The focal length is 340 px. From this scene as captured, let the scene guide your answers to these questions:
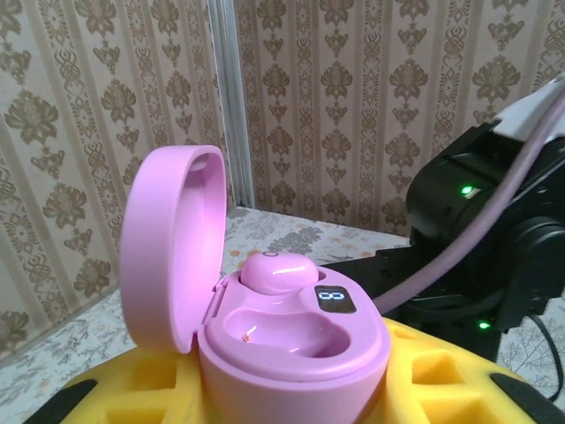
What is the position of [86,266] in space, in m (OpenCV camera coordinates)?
(-0.338, 0.091, 0.578)

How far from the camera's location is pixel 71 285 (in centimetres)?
56.0

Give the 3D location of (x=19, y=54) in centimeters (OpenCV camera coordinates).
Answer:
(-35.2, -20.9, 45.1)

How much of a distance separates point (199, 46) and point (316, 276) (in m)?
0.756

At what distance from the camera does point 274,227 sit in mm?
763

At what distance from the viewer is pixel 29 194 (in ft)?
1.596

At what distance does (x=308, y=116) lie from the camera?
2.483 ft

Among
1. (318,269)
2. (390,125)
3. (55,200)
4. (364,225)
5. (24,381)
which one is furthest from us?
(364,225)

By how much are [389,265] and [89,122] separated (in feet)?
1.766

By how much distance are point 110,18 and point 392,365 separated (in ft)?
2.184

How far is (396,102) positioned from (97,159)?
548 mm

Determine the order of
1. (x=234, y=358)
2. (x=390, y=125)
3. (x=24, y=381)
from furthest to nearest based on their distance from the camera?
(x=390, y=125)
(x=24, y=381)
(x=234, y=358)

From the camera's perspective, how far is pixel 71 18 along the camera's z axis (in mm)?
499

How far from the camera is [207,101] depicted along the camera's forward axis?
77.1 centimetres

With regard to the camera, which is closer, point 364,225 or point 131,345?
point 131,345

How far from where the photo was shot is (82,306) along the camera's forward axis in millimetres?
583

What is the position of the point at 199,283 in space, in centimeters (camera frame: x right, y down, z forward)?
(-2.1, 1.7, 8.5)

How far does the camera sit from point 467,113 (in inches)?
23.91

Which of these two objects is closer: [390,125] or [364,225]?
[390,125]

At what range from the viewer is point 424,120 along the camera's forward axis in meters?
0.646

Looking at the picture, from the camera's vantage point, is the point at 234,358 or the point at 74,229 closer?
the point at 234,358

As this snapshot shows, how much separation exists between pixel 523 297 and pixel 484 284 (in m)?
0.017

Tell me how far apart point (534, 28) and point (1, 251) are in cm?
84.1
